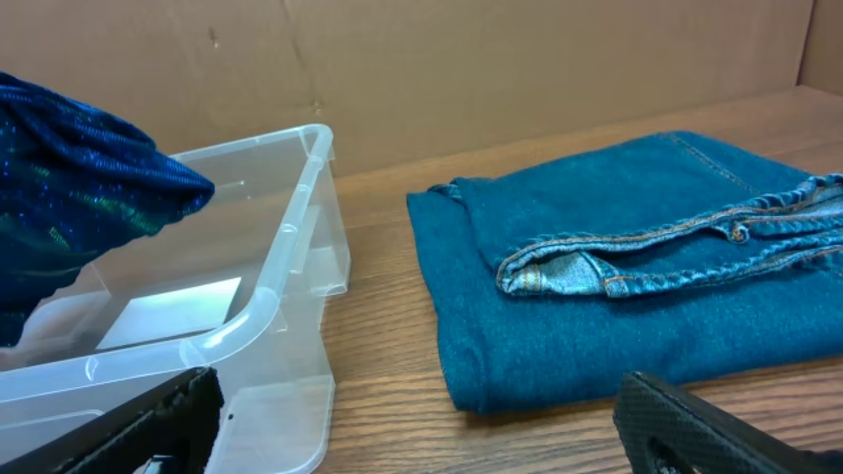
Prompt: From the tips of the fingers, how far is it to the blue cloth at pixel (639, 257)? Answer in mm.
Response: Approx. 250 millimeters

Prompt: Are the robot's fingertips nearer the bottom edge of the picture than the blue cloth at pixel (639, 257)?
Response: Yep

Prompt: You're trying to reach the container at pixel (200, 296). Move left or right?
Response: Left

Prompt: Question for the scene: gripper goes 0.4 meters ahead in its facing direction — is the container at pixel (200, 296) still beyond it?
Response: Nope

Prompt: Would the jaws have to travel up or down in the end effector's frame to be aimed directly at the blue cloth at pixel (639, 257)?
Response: Down

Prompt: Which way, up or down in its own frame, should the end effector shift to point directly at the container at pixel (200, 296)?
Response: Down

